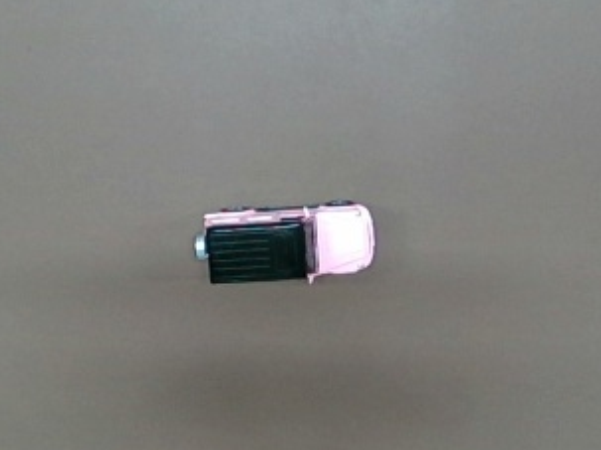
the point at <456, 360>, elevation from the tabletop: 0 cm.
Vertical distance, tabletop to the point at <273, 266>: 4 cm.
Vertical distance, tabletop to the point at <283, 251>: 4 cm.
